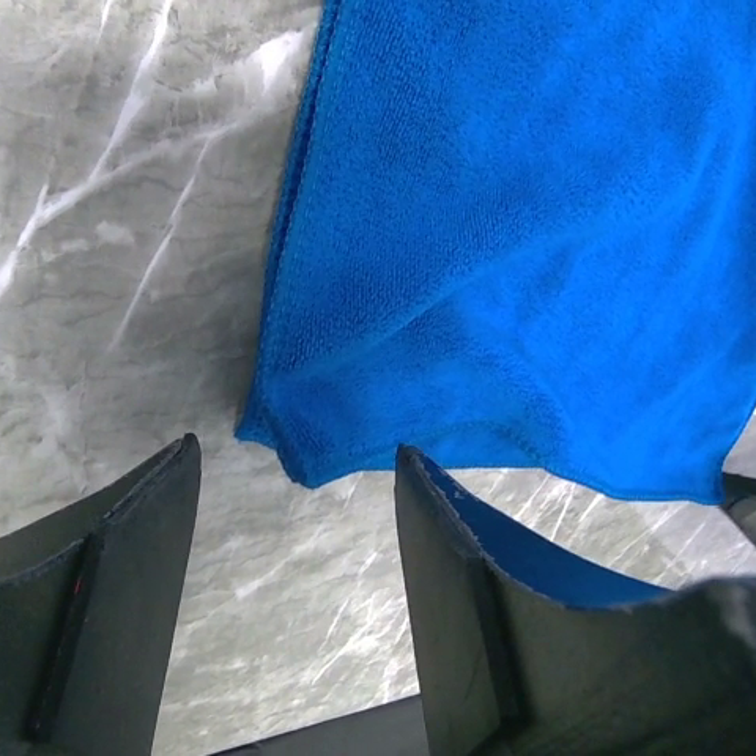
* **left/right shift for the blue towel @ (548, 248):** 3 inches to the right.
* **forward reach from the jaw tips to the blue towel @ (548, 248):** 3 inches.
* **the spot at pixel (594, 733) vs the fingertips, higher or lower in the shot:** Lower.
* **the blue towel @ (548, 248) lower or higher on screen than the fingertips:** Higher.
